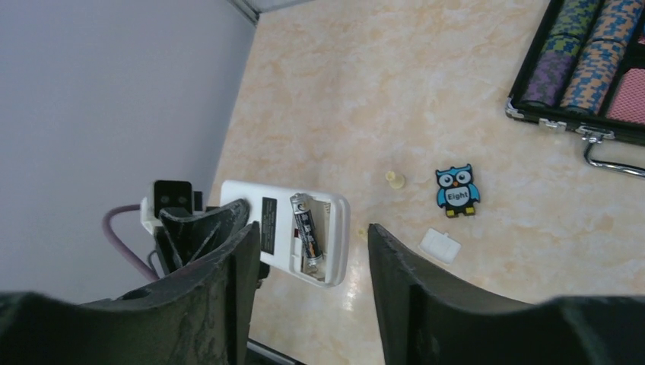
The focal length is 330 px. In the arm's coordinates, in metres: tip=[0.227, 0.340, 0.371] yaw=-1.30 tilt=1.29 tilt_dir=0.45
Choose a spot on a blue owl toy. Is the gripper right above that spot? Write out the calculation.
Blue owl toy: pixel (458, 195)
Going straight down, the gripper lands at: (353, 245)
Error right in the picture ≈ 0.020 m
Error up in the picture ≈ 0.113 m
Picture right, in the arm's axes = (cos(yaw), sin(yaw)) = (cos(-1.30), sin(-1.30)) = (0.267, -0.964)
Picture up, in the arm's axes = (-sin(yaw), cos(yaw)) = (0.964, 0.267)
Move = error right × picture right + error up × picture up = 0.020 × (0.267, -0.964) + 0.113 × (0.964, 0.267) = (0.114, 0.011) m
New position = tip + move = (0.227, 0.340) + (0.114, 0.011) = (0.341, 0.351) m
Length of the move = √(0.114² + 0.011²) = 0.115 m
Lined up (within 0.02 m)? 0.115 ≥ 0.02, so no
